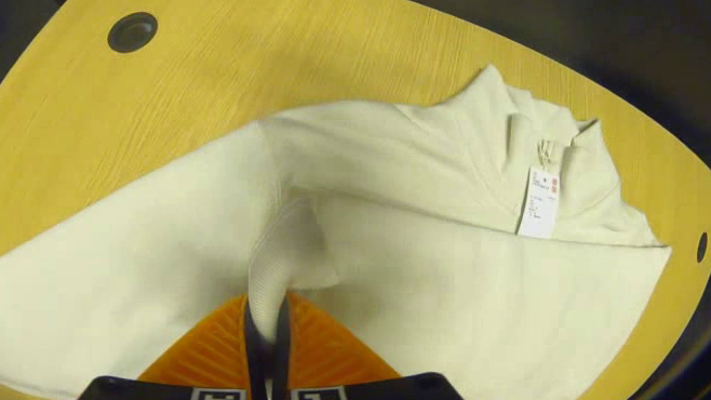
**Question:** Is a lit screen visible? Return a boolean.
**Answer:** False

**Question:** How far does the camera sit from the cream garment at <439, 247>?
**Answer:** 24.2cm.

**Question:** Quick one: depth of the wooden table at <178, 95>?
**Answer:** 24.5cm.

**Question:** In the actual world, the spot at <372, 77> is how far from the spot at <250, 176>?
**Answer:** 13.7cm.

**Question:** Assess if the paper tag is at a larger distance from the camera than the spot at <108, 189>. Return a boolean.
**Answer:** True

